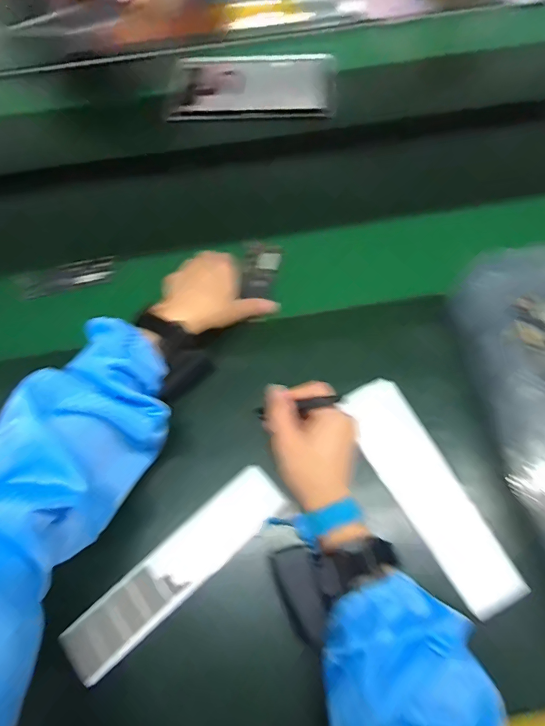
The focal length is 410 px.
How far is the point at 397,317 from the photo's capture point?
45.3cm

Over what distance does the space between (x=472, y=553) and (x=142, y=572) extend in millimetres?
301

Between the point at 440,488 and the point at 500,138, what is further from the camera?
the point at 500,138

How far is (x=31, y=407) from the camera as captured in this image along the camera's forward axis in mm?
325

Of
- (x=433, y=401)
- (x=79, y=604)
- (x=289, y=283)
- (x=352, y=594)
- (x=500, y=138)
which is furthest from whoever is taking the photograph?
(x=500, y=138)

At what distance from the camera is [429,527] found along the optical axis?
15.77 inches

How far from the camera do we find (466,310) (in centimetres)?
41.9

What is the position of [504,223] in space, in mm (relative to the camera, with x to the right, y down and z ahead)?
(293, -176, 523)

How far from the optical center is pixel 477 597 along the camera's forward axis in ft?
1.181

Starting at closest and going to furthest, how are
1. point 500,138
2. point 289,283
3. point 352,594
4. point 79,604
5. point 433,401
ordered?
point 352,594 → point 79,604 → point 433,401 → point 289,283 → point 500,138

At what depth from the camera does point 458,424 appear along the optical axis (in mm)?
416

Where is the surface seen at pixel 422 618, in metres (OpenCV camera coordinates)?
(0.108, 0.184, 0.297)

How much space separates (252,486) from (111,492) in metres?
0.129

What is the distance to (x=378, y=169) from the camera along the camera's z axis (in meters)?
0.694

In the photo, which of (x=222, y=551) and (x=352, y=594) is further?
(x=222, y=551)

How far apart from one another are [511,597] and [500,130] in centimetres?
67.8

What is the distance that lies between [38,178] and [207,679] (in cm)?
73.4

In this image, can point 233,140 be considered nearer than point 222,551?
No

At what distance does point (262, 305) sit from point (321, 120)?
15.14 inches

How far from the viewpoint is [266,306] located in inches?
19.22

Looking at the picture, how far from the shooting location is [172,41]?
800 mm

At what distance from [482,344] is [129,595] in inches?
15.97

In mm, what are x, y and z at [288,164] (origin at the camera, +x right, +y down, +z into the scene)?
(27, -324, 677)
